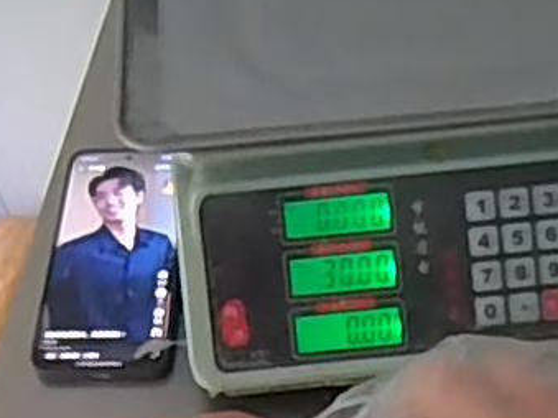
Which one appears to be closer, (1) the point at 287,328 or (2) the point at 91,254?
(1) the point at 287,328

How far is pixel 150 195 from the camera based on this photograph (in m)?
0.63

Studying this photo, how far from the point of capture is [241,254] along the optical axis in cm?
52.3

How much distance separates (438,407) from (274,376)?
0.873 ft

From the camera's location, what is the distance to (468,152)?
0.52 metres

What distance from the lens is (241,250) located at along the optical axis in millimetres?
523

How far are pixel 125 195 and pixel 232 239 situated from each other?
133mm

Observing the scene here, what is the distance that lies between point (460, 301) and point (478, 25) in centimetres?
15.8

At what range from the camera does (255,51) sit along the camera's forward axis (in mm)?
551

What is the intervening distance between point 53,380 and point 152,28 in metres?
0.21

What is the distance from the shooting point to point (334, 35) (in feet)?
1.84

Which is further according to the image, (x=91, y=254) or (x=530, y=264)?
(x=91, y=254)

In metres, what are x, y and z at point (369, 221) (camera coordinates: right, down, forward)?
(0.048, 0.007, 0.523)

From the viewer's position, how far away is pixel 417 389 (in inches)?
10.83

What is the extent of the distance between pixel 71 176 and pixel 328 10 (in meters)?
0.20

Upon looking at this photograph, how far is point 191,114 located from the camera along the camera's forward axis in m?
0.52

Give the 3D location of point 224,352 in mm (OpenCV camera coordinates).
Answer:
(-28, 76, 522)

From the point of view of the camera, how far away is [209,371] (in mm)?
521

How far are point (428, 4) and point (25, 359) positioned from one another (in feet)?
1.02

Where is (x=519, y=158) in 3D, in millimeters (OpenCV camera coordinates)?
(126, -26, 520)
